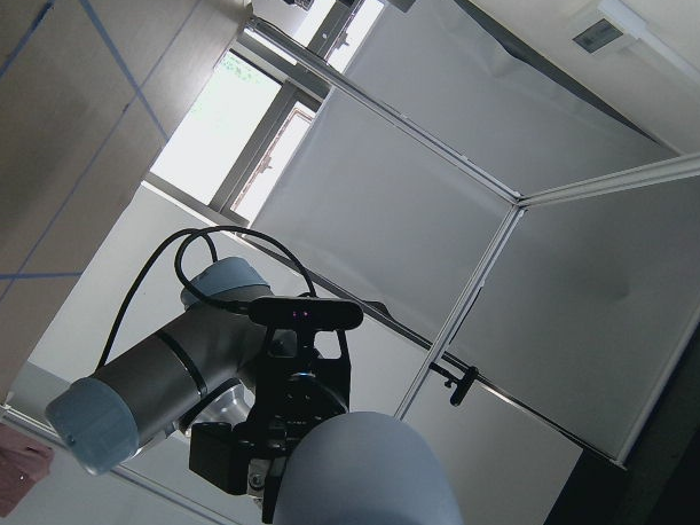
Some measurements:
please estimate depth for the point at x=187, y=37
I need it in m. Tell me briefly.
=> Around 1.04 m.
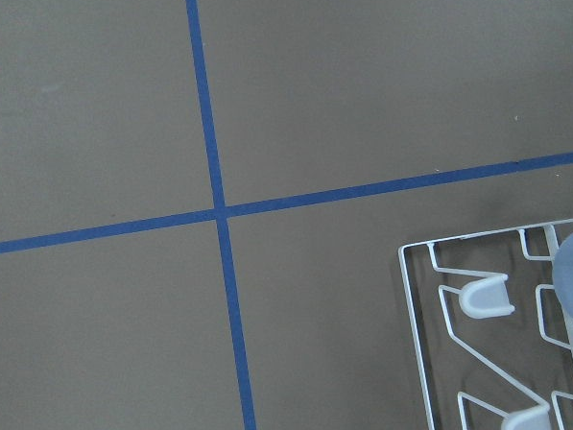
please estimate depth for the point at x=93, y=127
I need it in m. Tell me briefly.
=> Around 0.42 m.
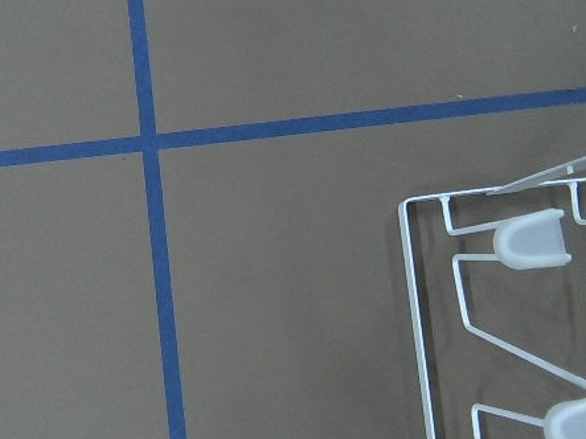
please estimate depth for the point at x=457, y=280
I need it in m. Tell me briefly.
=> Around 0.38 m.
